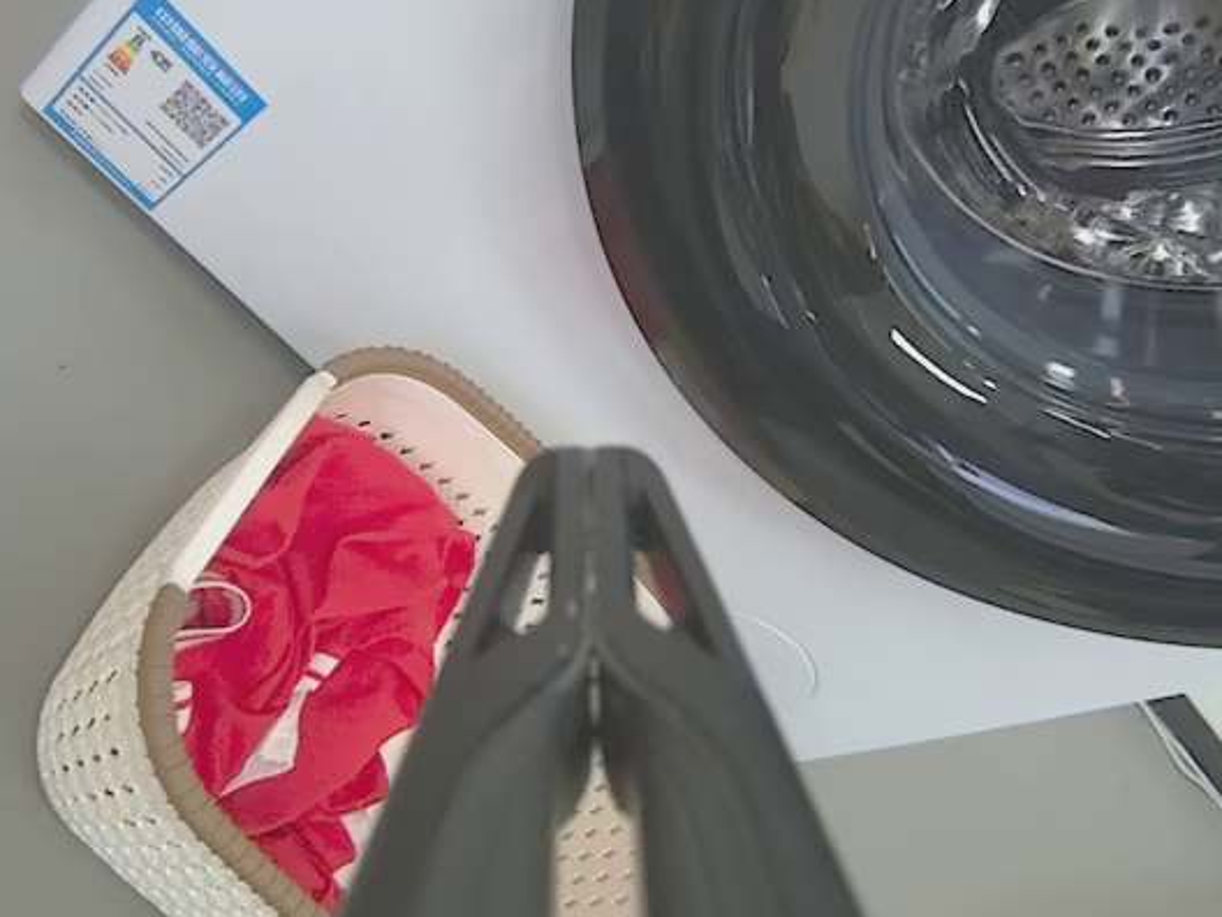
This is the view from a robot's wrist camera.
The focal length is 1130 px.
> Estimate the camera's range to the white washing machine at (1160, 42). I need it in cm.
43.1 cm from the camera.
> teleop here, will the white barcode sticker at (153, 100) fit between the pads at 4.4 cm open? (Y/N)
N.
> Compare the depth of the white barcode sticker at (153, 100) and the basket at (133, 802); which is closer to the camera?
It's the basket.
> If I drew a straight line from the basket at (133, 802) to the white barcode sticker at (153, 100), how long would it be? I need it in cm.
Around 31.8 cm.
